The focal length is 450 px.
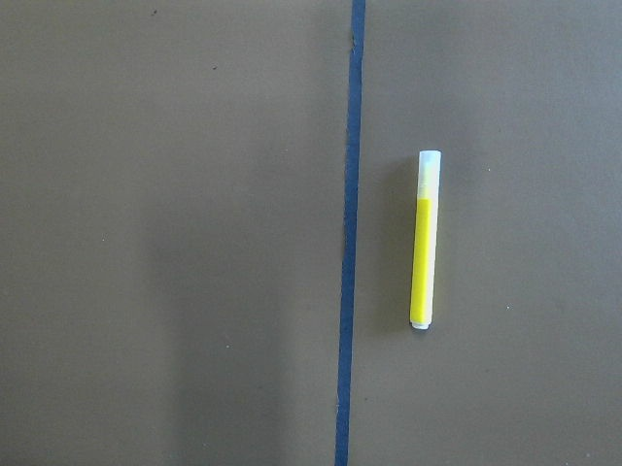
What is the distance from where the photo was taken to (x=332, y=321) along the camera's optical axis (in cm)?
35.0

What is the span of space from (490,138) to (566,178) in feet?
0.207

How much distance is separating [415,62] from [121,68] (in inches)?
9.00

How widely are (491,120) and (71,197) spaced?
0.333 m

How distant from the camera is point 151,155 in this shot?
14.00 inches

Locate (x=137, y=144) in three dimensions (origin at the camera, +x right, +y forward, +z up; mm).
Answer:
(-138, 356, 69)

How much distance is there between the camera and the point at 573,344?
0.337 meters

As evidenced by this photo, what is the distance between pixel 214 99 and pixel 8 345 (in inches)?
10.39

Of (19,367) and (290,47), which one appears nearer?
(290,47)

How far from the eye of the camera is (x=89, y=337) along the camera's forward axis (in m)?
0.364

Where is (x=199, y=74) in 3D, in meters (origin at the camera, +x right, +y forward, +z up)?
(-0.088, 0.350, 0.123)

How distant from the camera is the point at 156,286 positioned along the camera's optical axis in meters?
0.359

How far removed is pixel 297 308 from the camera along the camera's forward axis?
0.351 metres

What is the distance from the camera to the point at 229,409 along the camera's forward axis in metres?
0.358

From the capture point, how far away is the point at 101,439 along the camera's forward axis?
366 mm

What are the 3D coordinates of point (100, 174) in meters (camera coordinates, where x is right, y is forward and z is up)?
(-0.169, 0.359, 0.046)

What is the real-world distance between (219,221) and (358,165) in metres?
0.117

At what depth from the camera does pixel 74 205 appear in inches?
14.22

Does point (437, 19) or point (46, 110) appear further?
point (46, 110)

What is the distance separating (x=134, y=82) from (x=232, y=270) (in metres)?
0.168
